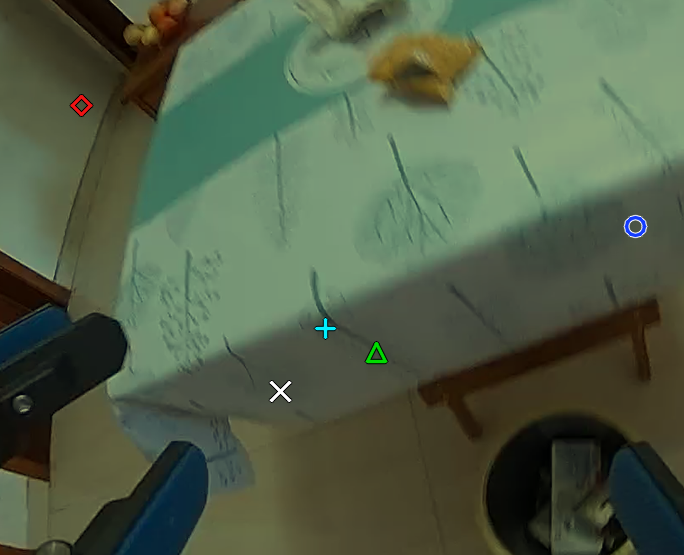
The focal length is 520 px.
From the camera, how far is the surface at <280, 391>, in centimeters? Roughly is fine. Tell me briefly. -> 46 centimetres from the camera.
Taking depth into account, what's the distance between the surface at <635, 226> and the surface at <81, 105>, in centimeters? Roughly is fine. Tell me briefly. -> About 326 centimetres apart.
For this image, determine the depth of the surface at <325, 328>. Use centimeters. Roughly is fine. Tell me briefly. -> Approximately 37 centimetres.
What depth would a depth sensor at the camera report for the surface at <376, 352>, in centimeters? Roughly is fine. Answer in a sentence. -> It's about 41 centimetres away.
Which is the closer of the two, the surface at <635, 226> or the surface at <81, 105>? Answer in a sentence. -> Pretty sure it's the surface at <635, 226>.
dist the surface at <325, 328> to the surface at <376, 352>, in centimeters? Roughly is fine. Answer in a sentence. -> I get 6 centimetres.
